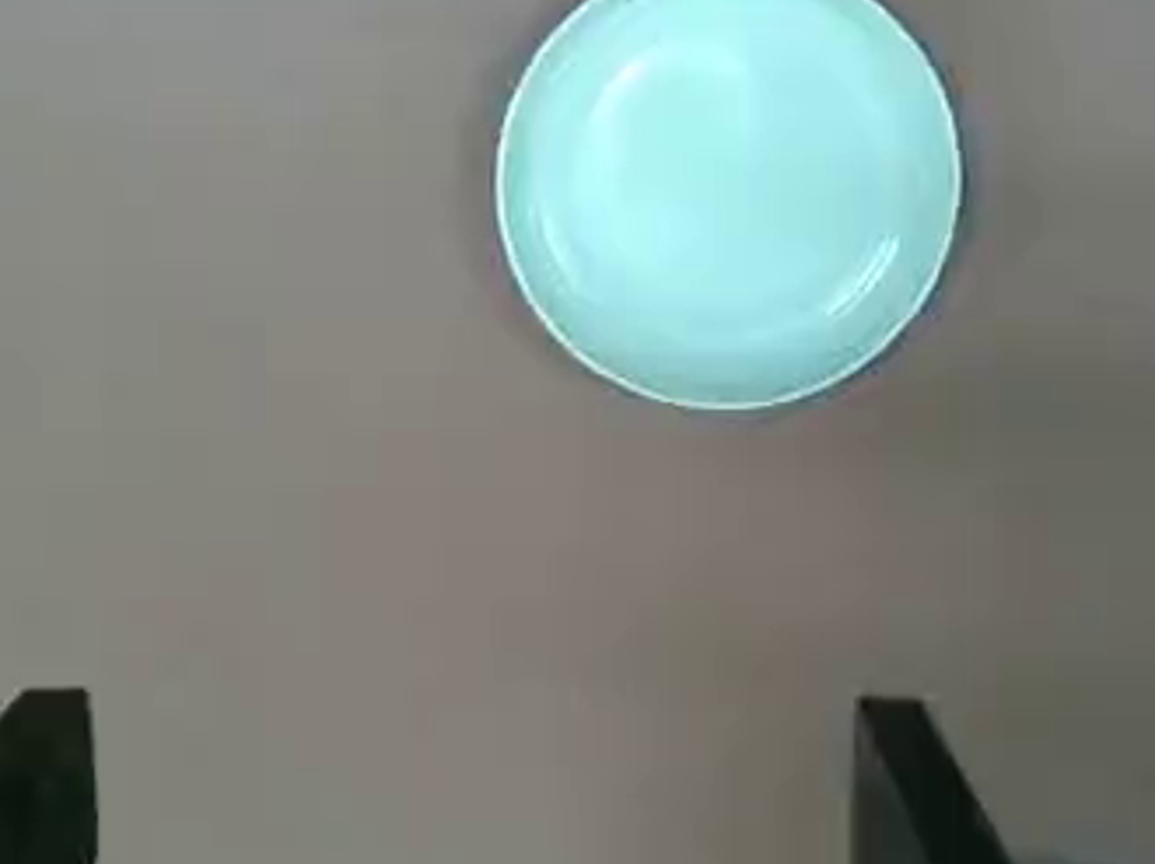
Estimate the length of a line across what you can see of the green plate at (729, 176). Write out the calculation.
Actual size ≈ 20.5 cm
Edges: (495, 181), (964, 181)
Apparent size = 964 − 495 = 469 px
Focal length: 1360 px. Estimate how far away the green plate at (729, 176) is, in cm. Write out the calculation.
Depth = focal length × actual size / apparent size = 1360 × 20.5 / 469 = 59.4 cm
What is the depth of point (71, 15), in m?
0.626
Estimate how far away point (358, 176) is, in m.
0.628
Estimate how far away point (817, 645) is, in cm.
64.8
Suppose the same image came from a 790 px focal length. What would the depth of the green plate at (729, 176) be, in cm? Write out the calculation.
Depth = focal length × actual size / apparent size = 790 × 20.5 / 469 = 34.5 cm
